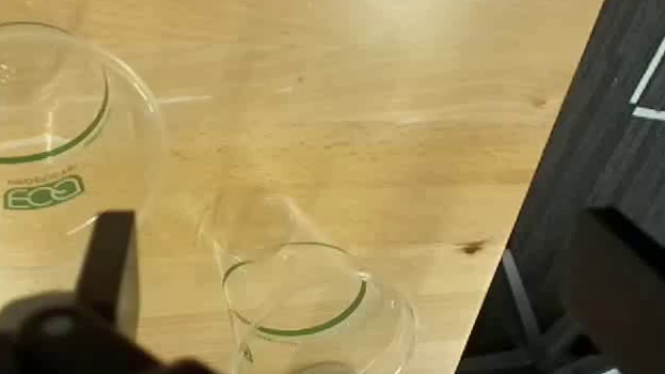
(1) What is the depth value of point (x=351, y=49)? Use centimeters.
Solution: 41.5 cm
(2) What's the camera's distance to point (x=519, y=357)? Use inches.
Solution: 74.8 in
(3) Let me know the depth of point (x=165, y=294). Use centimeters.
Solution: 45.0 cm
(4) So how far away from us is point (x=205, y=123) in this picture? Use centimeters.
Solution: 40.2 cm
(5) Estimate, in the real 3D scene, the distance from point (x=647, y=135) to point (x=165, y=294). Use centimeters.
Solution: 167.5 cm
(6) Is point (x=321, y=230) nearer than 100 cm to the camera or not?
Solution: yes
